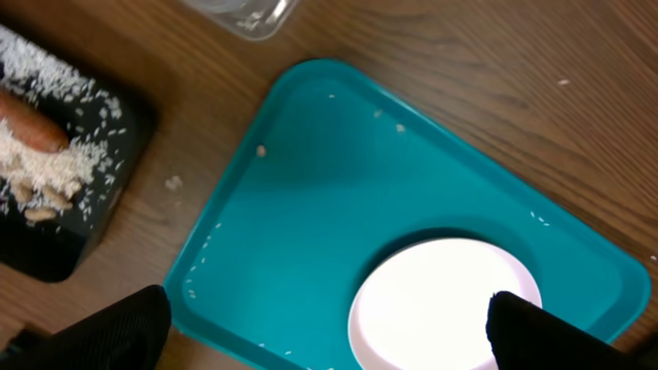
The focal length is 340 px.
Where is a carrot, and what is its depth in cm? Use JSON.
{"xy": [37, 121], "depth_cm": 26.9}
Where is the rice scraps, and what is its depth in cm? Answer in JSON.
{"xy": [51, 169], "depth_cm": 29.0}
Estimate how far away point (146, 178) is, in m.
0.305
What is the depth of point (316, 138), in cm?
29.0
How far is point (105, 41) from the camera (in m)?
0.271
